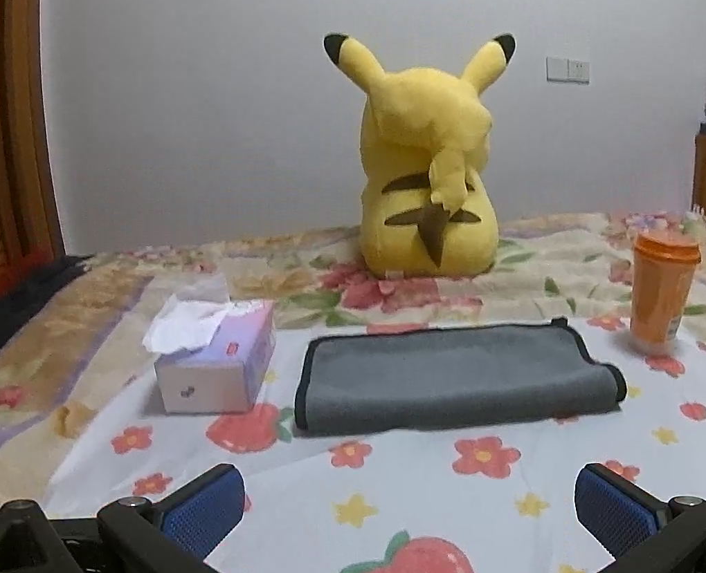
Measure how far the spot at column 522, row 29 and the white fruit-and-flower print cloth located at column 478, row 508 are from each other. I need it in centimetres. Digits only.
175.4
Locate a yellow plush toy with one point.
column 430, row 176
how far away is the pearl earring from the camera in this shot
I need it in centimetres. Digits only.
Pearl earring not found.
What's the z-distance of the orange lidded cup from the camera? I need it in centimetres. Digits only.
48.5
